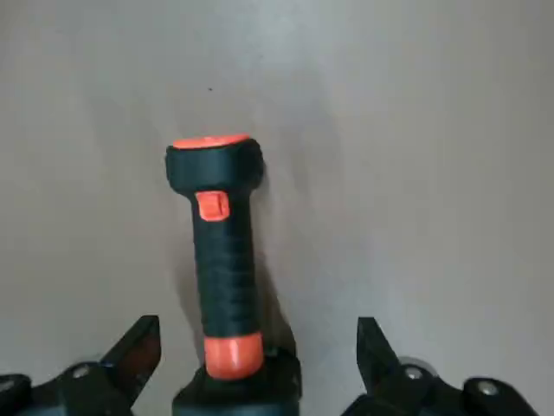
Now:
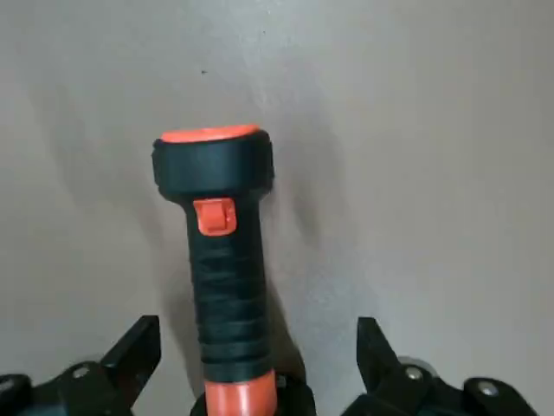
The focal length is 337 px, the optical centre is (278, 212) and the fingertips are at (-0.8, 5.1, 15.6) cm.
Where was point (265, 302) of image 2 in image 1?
[254, 276]
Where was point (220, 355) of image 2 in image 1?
[215, 318]
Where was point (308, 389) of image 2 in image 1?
[297, 361]
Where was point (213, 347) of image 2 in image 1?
[210, 310]
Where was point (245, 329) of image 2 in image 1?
[235, 298]
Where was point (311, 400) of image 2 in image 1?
[297, 369]
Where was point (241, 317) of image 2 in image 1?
[233, 288]
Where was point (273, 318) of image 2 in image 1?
[267, 296]
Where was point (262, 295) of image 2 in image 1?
[251, 270]
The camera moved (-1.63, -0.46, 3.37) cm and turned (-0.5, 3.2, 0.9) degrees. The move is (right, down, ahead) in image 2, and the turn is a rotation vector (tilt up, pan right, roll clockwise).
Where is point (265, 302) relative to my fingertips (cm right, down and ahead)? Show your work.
Same point in image 1: (254, 276)
Lens distortion: small
With the camera's turn undone = (254, 276) rotated by (0.5, -3.2, -0.9) degrees = (236, 274)
Shift in x = 236 - 265 = -29 px
Pixels from centre = 236 - 278 = -42 px
Depth = (focal length · move right - pixels from centre · move ahead) / shift = (337 · (-1.63) - (-42) · 3.37) / (-29) = (-549.31 - (-141.54)) / (-29) = -407.77 / (-29) = 14.1 cm
Right of the camera = (x - centre x) · depth / focal length = (265 - 278) · 14.1 / 337 = -0.5 cm
Down from the camera = (y - centre y) · depth / focal length = (302 - 212) · 14.1 / 337 = 3.8 cm
Offset = (right, down, depth) - fingertips = (-0.5, 3.8, 14.1) - (-0.8, 5.1, 15.6) = (0.3, -1.3, -1.5) cm
Between the fingers? maybe
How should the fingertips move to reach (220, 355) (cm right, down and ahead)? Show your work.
Same point in image 1: (215, 318)
Lens distortion: small
With the camera's turn undone = (215, 318) rotated by (0.5, -3.2, -0.9) degrees = (197, 317)
Shift in y = 317 - 355 = -38 px
Pixels from centre = 317 - 212 = 105 px
Depth = (focal length · move down - pixels from centre · move ahead) / shift = (337 · (-0.46) - 105 · 3.37) / (-38) = (-155.02 - 353.85) / (-38) = -508.87 / (-38) = 13.4 cm
Right of the camera = (x - centre x) · depth / focal length = (220 - 278) · 13.4 / 337 = -2.3 cm
Down from the camera = (y - centre y) · depth / focal length = (355 - 212) · 13.4 / 337 = 5.7 cm
Offset = (right, down, depth) - fingertips = (-2.3, 5.7, 13.4) - (-0.8, 5.1, 15.6) = (-1.5, 0.6, -2.2) cm
Between the fingers? yes
